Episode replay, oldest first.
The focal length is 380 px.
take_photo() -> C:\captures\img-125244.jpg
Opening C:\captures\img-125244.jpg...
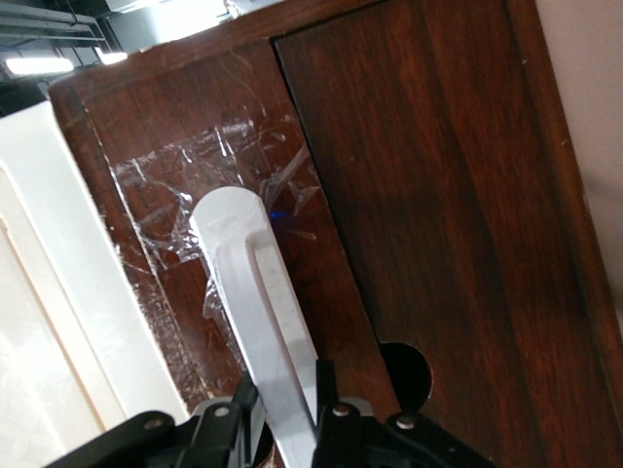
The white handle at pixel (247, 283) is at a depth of 0.137 meters.
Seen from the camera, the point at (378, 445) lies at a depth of 0.104 meters.
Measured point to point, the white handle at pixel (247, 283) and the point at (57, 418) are 0.130 meters apart.
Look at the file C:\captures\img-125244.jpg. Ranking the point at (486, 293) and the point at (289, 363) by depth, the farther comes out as the point at (486, 293).
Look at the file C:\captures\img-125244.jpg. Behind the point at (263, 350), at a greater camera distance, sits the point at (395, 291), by 0.040 meters.
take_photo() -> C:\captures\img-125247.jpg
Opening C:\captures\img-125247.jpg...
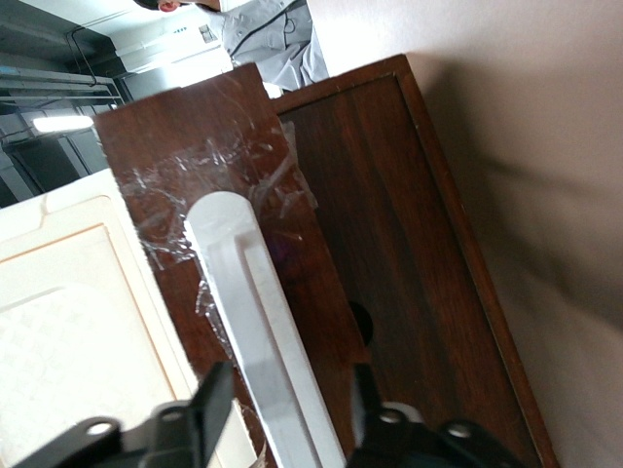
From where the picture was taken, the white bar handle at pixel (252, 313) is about 0.158 meters away.
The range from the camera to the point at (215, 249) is 0.160 meters.
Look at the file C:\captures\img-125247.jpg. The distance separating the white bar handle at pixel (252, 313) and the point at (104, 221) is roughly 0.178 meters.
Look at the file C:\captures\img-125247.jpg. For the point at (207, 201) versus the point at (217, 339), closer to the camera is the point at (207, 201).
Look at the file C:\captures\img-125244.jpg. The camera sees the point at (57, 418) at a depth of 0.182 meters.
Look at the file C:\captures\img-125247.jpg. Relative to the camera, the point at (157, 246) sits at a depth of 0.196 meters.
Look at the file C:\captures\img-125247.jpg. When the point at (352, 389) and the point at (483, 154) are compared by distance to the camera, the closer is the point at (352, 389).
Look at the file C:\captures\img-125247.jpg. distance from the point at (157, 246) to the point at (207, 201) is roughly 0.051 meters
